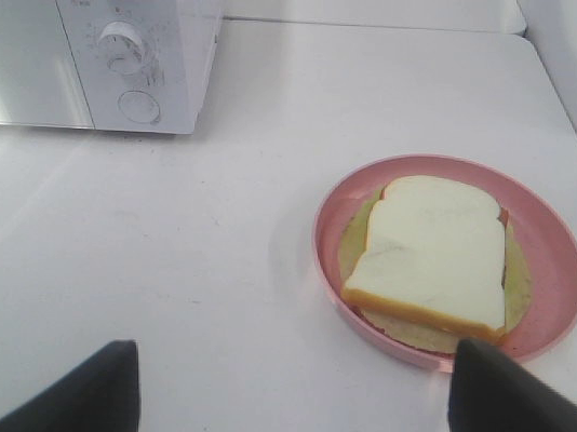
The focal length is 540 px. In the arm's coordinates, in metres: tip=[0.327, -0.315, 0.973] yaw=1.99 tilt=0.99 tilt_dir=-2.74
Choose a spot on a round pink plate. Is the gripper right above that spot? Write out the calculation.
Round pink plate: at (564, 256)
Going straight down, the gripper lands: below the image
Gap right in the image: about 0.224 m
Gap up in the image: about 0.191 m
Image right, in the arm's axes = (cos(yaw), sin(yaw)) = (cos(1.99), sin(1.99)) = (-0.407, 0.913)
Image up, in the arm's axes = (-sin(yaw), cos(yaw)) = (-0.913, -0.407)
Move = gap right * image right + gap up * image up = 0.224 * (-0.407, 0.913) + 0.191 * (-0.913, -0.407) = (-0.266, 0.127) m
Goal = tip + move = (0.327, -0.315) + (-0.266, 0.127) = (0.061, -0.188) m
Length of the move = sqrt((-0.266)^2 + 0.127^2) = 0.295 m
Lined up (within 0.02 m)? 0.295 >= 0.02, so no
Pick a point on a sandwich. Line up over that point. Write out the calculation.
Sandwich: at (438, 254)
Going straight down, the gripper lands: below the image
Gap right in the image: about 0.115 m
Gap up in the image: about 0.174 m
Image right, in the arm's axes = (cos(yaw), sin(yaw)) = (cos(1.99), sin(1.99)) = (-0.407, 0.913)
Image up, in the arm's axes = (-sin(yaw), cos(yaw)) = (-0.913, -0.407)
Move = gap right * image right + gap up * image up = 0.115 * (-0.407, 0.913) + 0.174 * (-0.913, -0.407) = (-0.206, 0.034) m
Goal = tip + move = (0.327, -0.315) + (-0.206, 0.034) = (0.121, -0.281) m
Length of the move = sqrt((-0.206)^2 + 0.034^2) = 0.209 m
Lined up before moving (within 0.02 m)? 0.209 >= 0.02, so no
